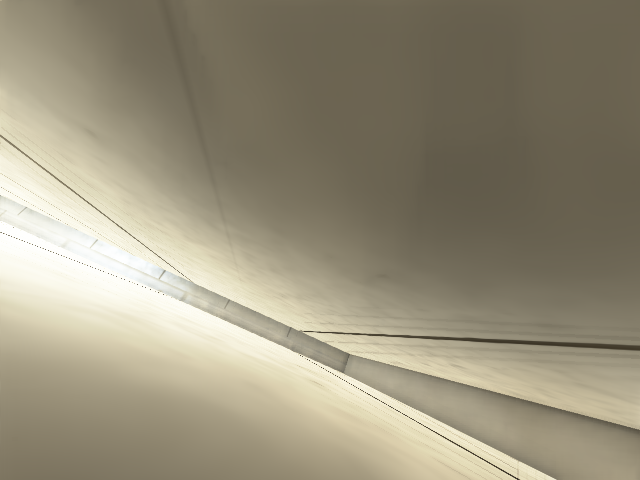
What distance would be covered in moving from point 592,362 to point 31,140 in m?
0.58

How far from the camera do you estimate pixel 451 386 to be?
0.62 m

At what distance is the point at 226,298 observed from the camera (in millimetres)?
1226

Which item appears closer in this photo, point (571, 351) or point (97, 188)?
point (571, 351)

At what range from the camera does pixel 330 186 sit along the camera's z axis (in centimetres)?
13.0

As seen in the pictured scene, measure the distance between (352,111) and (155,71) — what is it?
0.09m

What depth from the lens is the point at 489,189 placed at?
9.4 centimetres

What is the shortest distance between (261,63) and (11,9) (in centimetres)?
13.0

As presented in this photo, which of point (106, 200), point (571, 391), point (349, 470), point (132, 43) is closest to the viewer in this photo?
point (349, 470)

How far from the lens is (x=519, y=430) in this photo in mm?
442

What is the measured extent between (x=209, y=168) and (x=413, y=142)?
0.441 ft

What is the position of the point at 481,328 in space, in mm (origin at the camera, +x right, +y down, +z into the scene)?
(153, 84, 225)

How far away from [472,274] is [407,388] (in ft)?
2.56

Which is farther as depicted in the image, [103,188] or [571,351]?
[103,188]

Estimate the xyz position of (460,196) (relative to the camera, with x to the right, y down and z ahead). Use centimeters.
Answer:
(6.0, -1.9, 10.2)

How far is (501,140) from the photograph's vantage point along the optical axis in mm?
77

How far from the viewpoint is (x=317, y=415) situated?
0.10 meters

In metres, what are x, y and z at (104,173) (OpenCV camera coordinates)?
(-0.235, -0.073, 0.260)

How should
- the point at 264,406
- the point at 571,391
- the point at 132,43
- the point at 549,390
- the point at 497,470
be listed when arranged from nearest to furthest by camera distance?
the point at 264,406
the point at 132,43
the point at 497,470
the point at 571,391
the point at 549,390

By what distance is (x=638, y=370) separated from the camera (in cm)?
17.6

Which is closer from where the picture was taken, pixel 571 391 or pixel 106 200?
pixel 571 391

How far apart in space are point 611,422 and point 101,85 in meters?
0.68

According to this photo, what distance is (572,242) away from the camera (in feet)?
0.33
